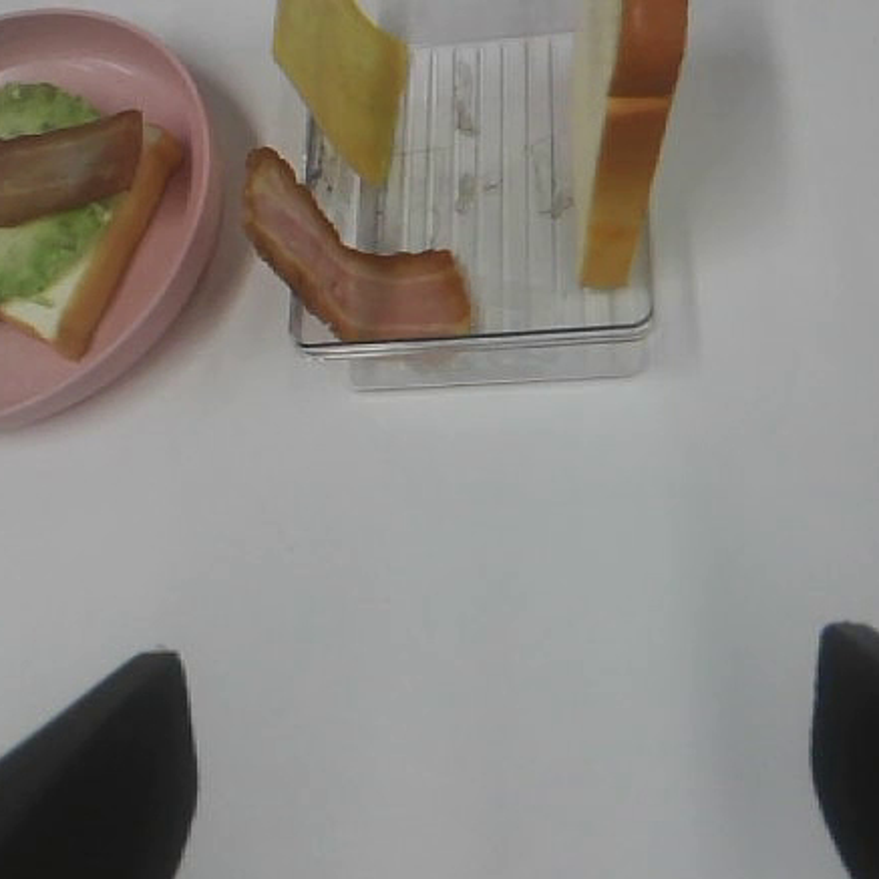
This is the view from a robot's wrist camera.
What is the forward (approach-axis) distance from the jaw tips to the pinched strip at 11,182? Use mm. 348
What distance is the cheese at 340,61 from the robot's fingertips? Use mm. 347
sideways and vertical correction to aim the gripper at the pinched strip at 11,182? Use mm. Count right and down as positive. (-196, -23)
